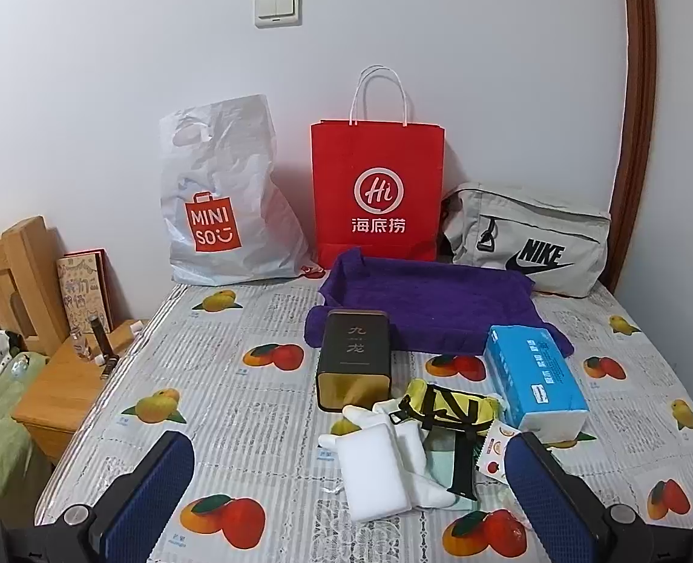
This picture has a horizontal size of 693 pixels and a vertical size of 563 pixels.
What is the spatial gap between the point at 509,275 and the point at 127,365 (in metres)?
0.654

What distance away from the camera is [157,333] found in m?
0.528

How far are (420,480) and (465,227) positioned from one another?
0.497 m

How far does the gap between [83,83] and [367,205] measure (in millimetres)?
720

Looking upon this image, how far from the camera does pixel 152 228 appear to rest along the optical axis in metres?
0.778

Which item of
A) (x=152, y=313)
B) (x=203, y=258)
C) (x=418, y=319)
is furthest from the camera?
(x=152, y=313)

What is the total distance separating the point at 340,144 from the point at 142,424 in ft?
1.688

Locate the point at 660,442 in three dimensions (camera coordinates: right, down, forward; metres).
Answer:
(0.416, 0.194, 0.322)

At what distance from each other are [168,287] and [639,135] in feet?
3.947

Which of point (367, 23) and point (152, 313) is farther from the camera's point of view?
point (152, 313)

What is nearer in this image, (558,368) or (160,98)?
(558,368)

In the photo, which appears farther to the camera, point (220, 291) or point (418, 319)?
point (220, 291)

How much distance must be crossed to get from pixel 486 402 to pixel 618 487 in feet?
0.646

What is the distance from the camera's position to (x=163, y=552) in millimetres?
237

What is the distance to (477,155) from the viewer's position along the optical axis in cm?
71.9

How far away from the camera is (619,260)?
0.762m

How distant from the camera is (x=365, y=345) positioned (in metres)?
0.414

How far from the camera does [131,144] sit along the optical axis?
0.685 m

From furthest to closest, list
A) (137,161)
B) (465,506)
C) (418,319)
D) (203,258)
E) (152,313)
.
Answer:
(152,313), (137,161), (203,258), (418,319), (465,506)

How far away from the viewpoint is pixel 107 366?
687 millimetres

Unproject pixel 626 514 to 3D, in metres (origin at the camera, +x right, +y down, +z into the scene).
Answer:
(0.065, 0.050, 0.054)

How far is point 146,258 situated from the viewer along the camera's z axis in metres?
0.812

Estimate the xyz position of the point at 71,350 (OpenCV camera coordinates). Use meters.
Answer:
(-0.700, 0.150, 0.744)
